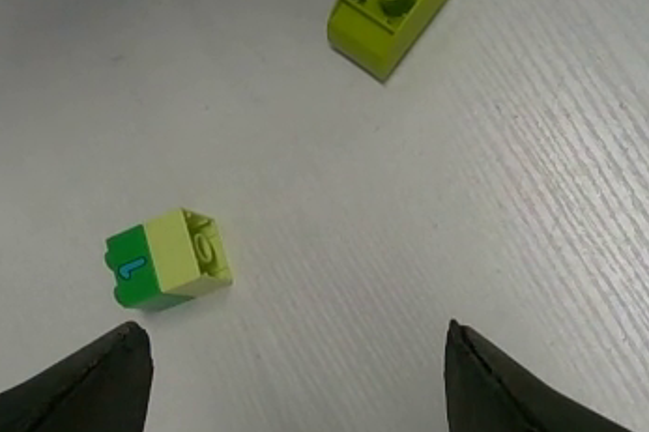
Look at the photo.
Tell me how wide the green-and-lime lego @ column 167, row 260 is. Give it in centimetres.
4.8cm wide.
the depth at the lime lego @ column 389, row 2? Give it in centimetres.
It's about 29.8cm away.
